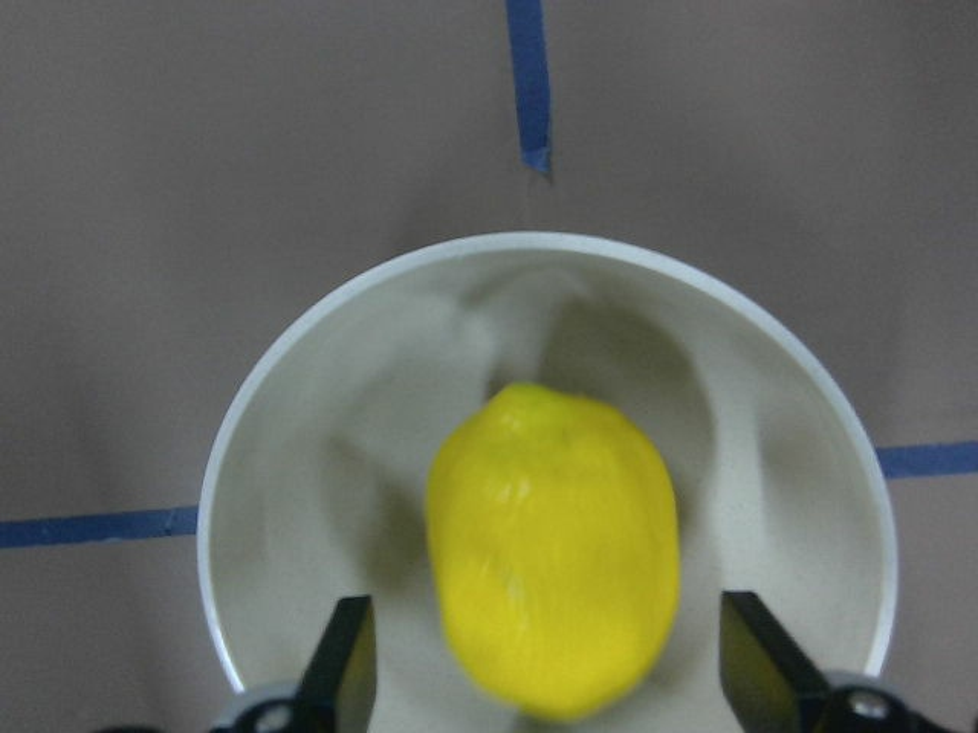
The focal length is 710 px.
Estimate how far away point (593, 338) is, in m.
0.21
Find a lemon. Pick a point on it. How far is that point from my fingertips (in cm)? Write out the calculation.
Where the fingertips would meet: pixel (544, 622), depth ≈ 16.0 cm
Lemon: pixel (553, 550), depth ≈ 16.6 cm
Ahead = object depth − fingertip depth = 16.6 − 16.0 = 0.6 cm
Right of the fingertips ≈ 0.3 cm
Down from the fingertips ≈ -1.5 cm
Total distance = √(ahead² + right² + down²) = √(0.6² + 0.3² + (-1.5)²) = 1.6 cm
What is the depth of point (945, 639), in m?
0.22
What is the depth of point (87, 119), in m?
0.22
